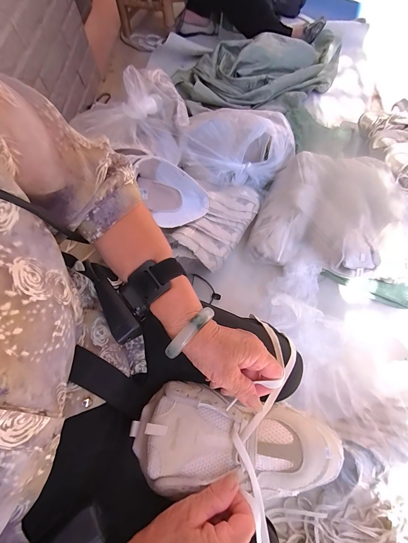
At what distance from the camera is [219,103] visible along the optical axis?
3.783 feet

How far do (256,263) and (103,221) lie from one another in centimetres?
63.8

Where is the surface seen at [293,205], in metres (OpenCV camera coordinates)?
(0.247, -0.183, 0.764)

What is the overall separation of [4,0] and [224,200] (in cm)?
73.9

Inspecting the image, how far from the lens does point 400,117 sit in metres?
0.948

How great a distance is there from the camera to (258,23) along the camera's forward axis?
126.3 centimetres

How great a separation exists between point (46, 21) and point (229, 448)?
4.211 feet

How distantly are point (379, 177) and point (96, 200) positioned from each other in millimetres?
880

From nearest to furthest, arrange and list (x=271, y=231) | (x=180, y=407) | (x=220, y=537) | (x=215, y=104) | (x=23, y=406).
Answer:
(x=23, y=406) → (x=220, y=537) → (x=180, y=407) → (x=271, y=231) → (x=215, y=104)

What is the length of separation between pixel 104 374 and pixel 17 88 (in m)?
0.262

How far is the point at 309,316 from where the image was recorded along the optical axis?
0.688 meters

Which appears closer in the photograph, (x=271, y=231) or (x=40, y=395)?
(x=40, y=395)

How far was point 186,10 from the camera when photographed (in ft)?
4.372

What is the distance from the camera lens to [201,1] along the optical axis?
1.318 meters

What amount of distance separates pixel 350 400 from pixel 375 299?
358mm

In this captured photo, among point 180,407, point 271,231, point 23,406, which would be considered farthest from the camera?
point 271,231

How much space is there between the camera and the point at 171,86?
0.836 metres

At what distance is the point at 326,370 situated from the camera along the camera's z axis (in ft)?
2.380

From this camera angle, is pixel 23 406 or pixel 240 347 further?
pixel 240 347

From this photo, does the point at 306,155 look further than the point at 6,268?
Yes

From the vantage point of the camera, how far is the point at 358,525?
62.0 cm

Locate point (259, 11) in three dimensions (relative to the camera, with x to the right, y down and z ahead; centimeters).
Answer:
(24.4, -115.1, 123.6)

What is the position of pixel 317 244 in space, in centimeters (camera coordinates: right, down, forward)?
(31.5, -7.5, 76.4)
